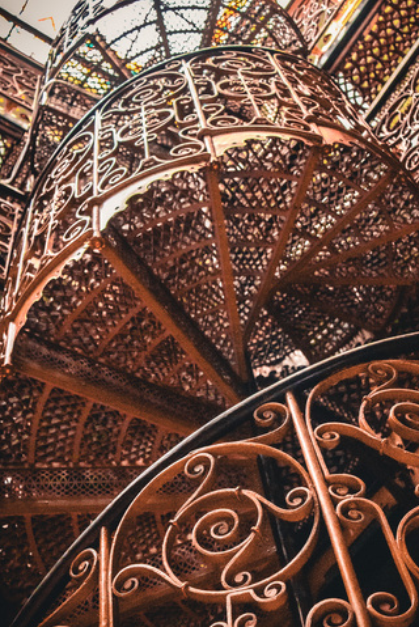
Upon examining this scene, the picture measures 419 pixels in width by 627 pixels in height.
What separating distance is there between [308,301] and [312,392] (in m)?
2.21

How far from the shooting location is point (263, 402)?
92.3 inches

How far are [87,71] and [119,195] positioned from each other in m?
4.45

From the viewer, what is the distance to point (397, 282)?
13.8 ft

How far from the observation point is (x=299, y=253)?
14.7 ft

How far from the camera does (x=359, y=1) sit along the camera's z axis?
666 centimetres

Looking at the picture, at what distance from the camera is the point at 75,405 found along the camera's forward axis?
153 inches

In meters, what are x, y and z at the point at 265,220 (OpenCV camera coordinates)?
(0.39, -0.66, 4.39)

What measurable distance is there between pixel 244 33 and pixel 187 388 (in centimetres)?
431

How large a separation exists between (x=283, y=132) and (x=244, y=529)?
2.34 meters

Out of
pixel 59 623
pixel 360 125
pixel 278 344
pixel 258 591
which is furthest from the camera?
pixel 278 344

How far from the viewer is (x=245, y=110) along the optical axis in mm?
5006

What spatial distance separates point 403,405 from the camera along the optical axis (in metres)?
2.26

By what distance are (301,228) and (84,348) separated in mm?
1676

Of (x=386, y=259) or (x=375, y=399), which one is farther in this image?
(x=386, y=259)

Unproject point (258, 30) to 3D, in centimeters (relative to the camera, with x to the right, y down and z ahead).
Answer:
(52, -300, 653)

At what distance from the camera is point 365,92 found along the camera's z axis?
678cm

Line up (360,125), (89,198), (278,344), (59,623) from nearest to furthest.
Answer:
(59,623), (89,198), (360,125), (278,344)

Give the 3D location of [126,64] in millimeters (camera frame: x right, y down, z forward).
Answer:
(-911, -2732, 6822)

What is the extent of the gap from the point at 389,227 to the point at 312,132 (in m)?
0.95

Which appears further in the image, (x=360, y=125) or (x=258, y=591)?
(x=360, y=125)

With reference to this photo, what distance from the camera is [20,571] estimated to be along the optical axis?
3.73 metres

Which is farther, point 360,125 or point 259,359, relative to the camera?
point 259,359
